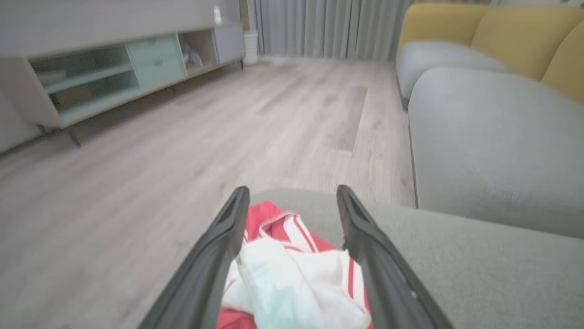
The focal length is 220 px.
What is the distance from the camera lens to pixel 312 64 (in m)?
2.864

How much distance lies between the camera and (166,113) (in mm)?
1648

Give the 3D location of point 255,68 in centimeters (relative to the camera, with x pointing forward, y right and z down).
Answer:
(274.2, -45.0, -131.3)

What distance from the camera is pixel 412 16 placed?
2125mm

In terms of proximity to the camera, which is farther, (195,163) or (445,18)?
(445,18)

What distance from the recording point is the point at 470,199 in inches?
17.87

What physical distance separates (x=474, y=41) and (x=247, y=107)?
2073 millimetres

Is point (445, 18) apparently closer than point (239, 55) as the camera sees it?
Yes

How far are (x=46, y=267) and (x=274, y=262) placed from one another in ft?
3.154

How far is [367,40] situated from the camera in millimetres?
2994

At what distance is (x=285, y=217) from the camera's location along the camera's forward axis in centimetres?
24.9

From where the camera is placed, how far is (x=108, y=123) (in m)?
1.530

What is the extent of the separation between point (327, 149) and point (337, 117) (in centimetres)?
41.9

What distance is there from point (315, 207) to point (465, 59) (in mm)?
1601

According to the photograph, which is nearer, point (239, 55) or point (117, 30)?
point (117, 30)

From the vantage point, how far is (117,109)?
173.2 centimetres

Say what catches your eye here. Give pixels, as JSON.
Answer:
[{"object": "garment", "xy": [296, 269]}]

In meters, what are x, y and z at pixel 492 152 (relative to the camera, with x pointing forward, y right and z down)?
(0.487, 0.451, -0.049)
